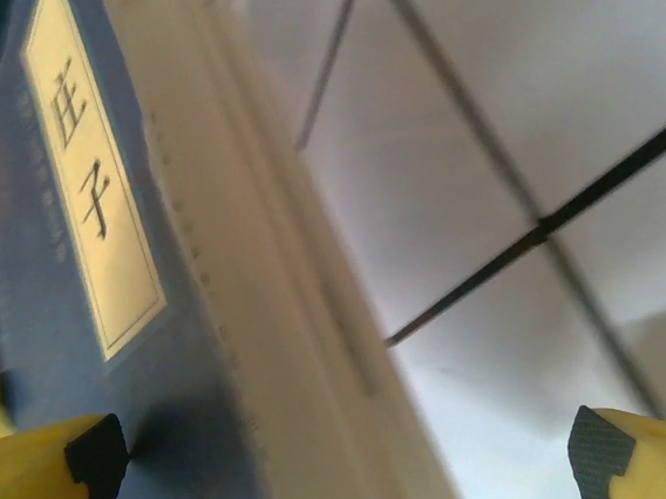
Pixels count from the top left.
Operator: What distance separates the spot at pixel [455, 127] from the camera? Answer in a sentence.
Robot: Relative to the camera, the spot at pixel [455, 127] sits at a depth of 12.6 cm.
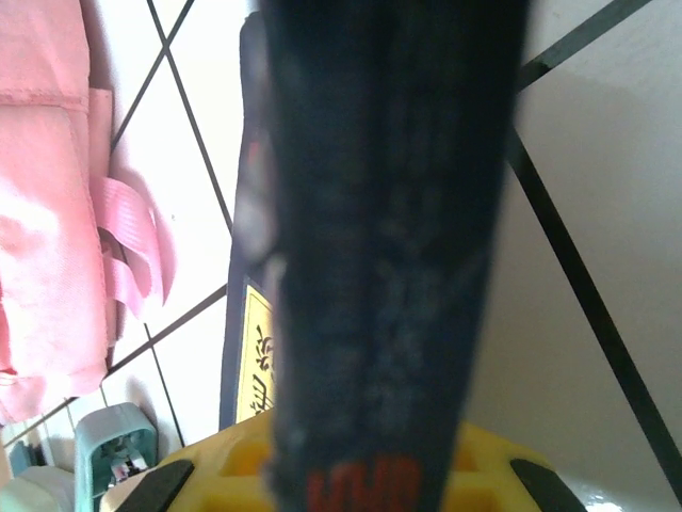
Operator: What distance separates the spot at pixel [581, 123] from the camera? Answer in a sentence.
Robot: Relative to the camera, the spot at pixel [581, 123] sits at a depth of 7.7 cm.
